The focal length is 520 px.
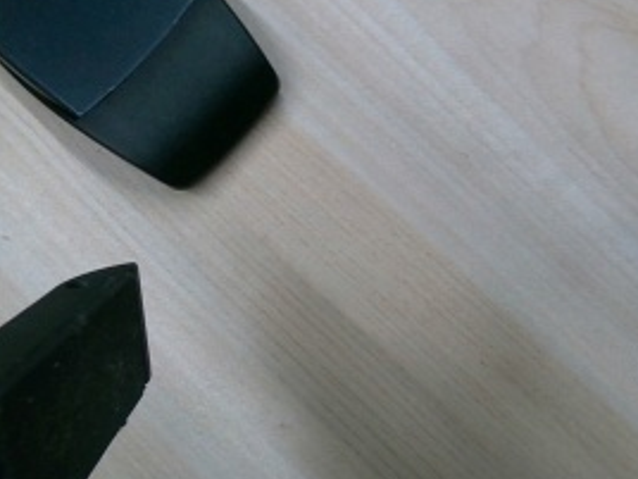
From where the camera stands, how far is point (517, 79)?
0.429 ft

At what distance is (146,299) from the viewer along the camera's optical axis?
13.5 centimetres

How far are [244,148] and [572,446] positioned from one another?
0.109 meters

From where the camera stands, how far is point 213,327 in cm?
13.2

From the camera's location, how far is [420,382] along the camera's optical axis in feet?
0.407

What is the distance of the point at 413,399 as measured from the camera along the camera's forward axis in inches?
4.87

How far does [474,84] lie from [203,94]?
0.068 meters

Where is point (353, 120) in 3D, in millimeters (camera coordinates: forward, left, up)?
(135, -9, 31)

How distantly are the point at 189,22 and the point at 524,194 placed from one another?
0.091 metres

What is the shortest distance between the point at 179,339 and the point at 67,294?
2.24 inches

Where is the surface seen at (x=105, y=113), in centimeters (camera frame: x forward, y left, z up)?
(12.5, 5.0, 3.0)

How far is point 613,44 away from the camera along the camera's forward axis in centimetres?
12.9

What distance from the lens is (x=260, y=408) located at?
128 mm

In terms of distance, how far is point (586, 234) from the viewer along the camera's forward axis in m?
0.124

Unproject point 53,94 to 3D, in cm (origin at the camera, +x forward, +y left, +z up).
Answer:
(12.9, 6.4, 3.5)

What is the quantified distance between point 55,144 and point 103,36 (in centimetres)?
3.4

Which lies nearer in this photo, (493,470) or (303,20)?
(493,470)

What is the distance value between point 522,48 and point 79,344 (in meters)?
0.122

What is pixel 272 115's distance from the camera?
137mm
